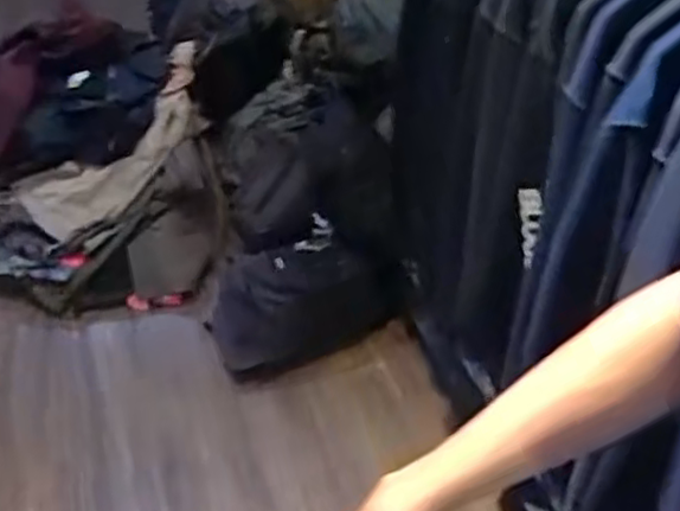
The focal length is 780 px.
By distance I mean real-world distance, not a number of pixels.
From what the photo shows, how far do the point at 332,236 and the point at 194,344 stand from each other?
0.481 metres

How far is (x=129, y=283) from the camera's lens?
6.979ft

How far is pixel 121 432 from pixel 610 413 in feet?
5.187

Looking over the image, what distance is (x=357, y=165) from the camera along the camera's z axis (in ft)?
5.902

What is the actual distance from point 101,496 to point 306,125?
1035 mm

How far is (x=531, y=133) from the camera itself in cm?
106.6

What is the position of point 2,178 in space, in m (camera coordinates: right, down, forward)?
(-0.975, -0.223, 2.265)

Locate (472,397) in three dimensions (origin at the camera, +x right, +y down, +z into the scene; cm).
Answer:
(33.2, 35.7, 196.6)

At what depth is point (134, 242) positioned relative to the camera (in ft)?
6.977

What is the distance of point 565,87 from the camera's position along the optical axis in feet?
2.904

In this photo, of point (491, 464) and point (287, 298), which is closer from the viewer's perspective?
point (491, 464)

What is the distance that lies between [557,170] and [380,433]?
1.176 meters

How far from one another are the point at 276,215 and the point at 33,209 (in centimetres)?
66.8

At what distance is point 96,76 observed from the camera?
2.295 metres

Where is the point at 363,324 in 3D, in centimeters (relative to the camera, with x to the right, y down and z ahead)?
(5.8, 17.2, 196.1)

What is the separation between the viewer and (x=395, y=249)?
1875mm

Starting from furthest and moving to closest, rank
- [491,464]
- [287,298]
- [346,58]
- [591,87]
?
[346,58]
[287,298]
[591,87]
[491,464]

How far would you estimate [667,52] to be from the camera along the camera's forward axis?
2.536 ft

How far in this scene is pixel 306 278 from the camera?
72.25 inches

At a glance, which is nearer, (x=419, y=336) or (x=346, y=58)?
(x=419, y=336)

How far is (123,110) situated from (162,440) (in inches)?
36.62

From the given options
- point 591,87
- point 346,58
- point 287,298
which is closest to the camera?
point 591,87

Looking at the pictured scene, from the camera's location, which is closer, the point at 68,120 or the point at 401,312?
the point at 401,312
